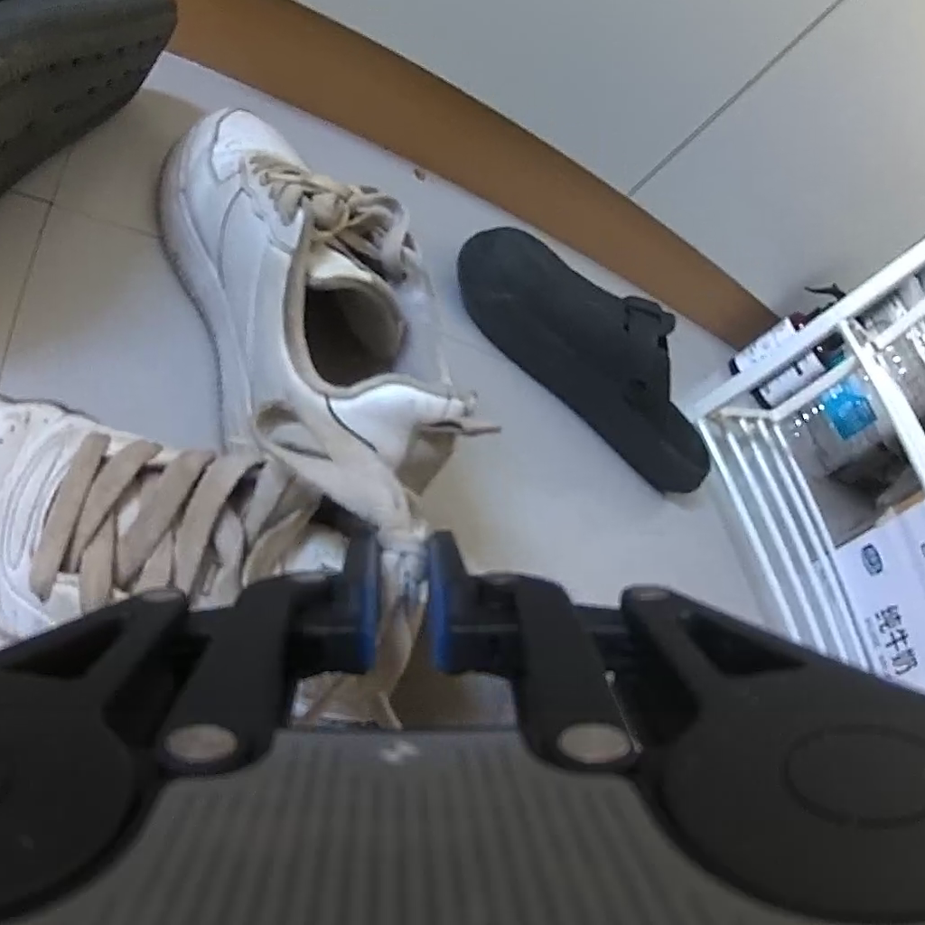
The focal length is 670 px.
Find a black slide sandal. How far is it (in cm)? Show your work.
Pixel: (586, 343)
Edges: (555, 394), (641, 298)
Apparent size = √((641 - 555)² + (394 - 298)²) = 129 px
Real size ≈ 10.4 cm
Distance from the camera = focal length × real size / apparent size = 670 × 10.4 / 129 = 54.0 cm
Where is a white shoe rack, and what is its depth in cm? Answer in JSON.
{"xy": [788, 510], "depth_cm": 64.1}
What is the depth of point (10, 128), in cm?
25.3
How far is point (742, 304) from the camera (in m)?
0.83
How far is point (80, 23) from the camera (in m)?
0.26
